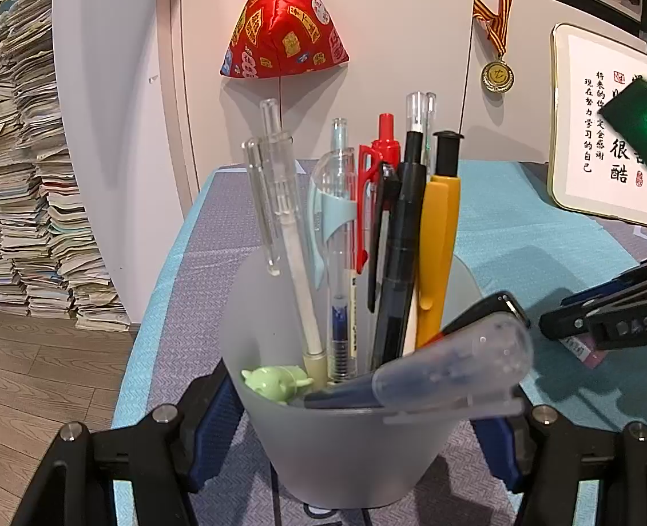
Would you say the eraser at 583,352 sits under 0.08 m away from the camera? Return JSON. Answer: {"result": false}
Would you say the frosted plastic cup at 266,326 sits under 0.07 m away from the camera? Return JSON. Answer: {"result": false}
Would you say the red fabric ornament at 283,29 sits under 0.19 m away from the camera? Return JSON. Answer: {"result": false}
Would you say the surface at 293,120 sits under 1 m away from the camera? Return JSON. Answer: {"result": true}
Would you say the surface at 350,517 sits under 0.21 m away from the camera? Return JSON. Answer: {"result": true}
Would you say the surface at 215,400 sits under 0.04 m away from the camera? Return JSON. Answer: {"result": false}
